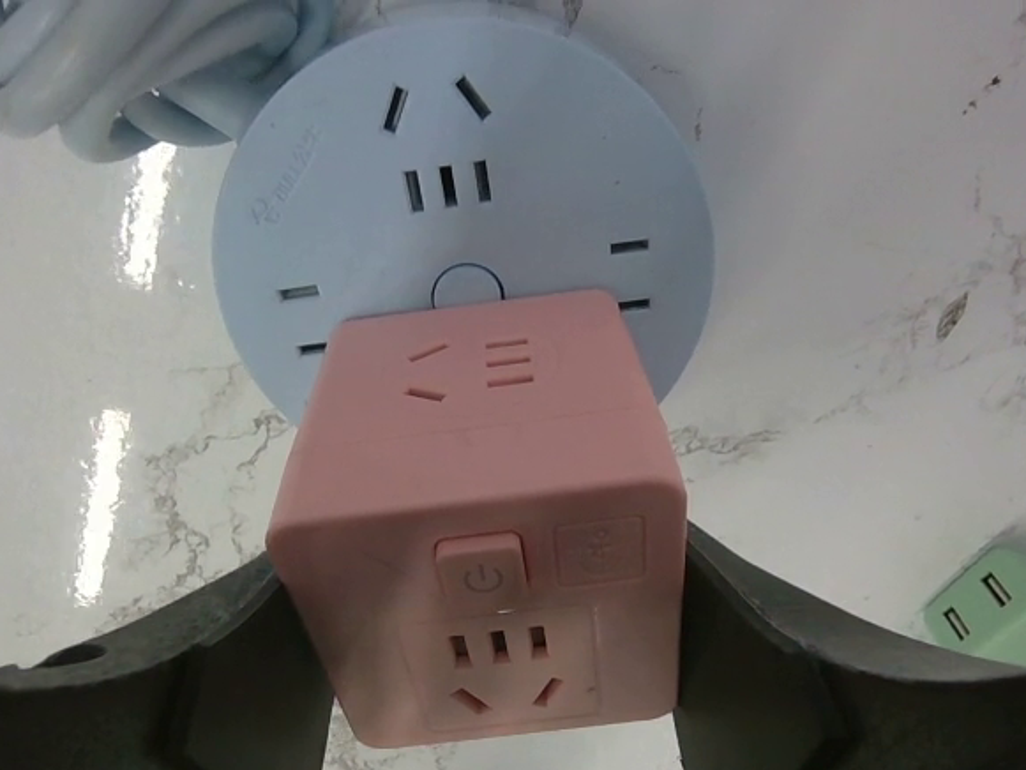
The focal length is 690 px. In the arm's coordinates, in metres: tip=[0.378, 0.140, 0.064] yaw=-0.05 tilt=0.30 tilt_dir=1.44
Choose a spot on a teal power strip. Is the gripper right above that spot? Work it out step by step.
Teal power strip: at (1009, 610)
Where the gripper would land: (500, 521)
Gap right in the image ≈ 0.161 m
Gap up in the image ≈ -0.069 m
Image right, in the arm's axes = (cos(yaw), sin(yaw)) = (cos(-0.05), sin(-0.05)) = (0.999, -0.050)
Image up, in the arm's axes = (-sin(yaw), cos(yaw)) = (0.050, 0.999)
Move = gap right × image right + gap up × image up = 0.161 × (0.999, -0.050) + (-0.069) × (0.050, 0.999) = (0.157, -0.077) m
Target = tip + move = (0.378, 0.140) + (0.157, -0.077) = (0.535, 0.063) m
Length of the move = √(0.157² + (-0.077)²) = 0.175 m
Lined up (within 0.02 m)? 0.175 ≥ 0.02, so no
